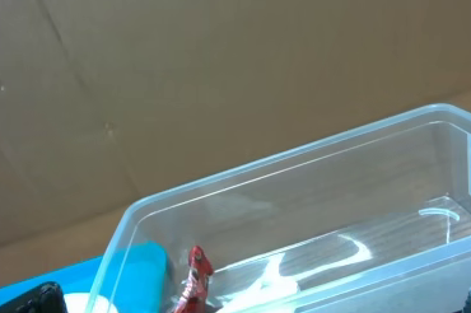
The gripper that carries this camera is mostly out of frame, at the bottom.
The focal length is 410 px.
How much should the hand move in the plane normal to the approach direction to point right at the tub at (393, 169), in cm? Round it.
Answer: right 13, then down 11
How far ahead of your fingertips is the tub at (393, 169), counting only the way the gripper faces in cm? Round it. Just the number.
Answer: 29
